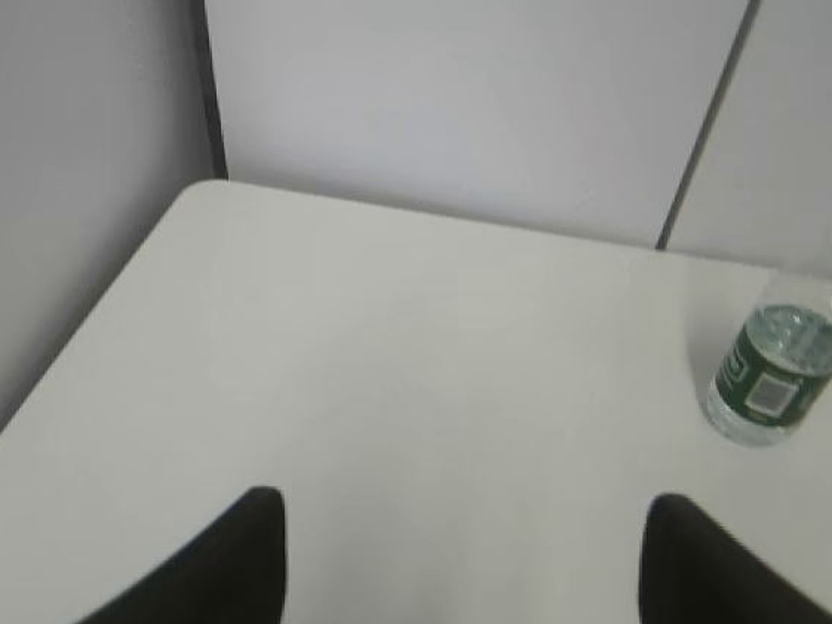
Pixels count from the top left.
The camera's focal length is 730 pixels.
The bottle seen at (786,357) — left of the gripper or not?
No.
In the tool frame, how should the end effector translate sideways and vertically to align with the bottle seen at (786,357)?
The sideways and vertical offset from the gripper's axis to the bottle seen at (786,357) is 19 cm right and 10 cm down.
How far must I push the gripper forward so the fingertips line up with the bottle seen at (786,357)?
The remaining forward travel before the fingers are even with the bottle seen at (786,357) is 30 cm.
